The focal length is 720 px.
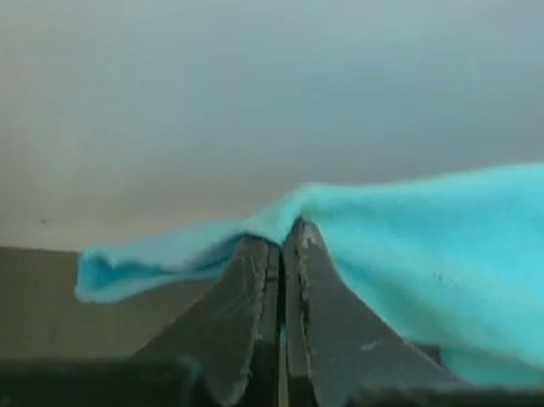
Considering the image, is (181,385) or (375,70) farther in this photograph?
(375,70)

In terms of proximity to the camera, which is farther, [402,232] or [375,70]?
[375,70]

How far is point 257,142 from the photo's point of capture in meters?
0.551

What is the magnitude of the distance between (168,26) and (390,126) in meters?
0.196

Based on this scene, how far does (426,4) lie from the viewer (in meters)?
0.458

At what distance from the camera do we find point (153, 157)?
54.8 cm

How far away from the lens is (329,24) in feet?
1.514

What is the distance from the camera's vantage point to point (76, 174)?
553 millimetres

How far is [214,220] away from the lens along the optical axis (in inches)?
24.66

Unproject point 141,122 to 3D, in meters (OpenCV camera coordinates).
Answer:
(-0.094, -0.059, 0.515)

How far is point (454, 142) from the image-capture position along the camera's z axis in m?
0.582

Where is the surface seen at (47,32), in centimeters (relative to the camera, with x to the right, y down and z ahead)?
(-13.9, -10.6, 43.7)

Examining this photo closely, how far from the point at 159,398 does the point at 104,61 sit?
0.451m

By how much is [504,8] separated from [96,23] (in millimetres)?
265

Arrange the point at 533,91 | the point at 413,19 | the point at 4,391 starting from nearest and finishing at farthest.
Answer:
1. the point at 4,391
2. the point at 413,19
3. the point at 533,91

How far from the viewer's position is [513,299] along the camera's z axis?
0.558 feet

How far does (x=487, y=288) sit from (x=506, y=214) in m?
0.018

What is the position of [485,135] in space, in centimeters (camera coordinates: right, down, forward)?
(17.3, -5.6, 57.8)

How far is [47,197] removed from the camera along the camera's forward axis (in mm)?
572

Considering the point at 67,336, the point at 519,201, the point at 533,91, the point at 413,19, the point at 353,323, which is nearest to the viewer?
the point at 353,323

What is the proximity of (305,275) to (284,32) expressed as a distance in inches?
14.67

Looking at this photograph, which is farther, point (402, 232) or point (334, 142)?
point (334, 142)

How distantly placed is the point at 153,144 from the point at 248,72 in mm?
97
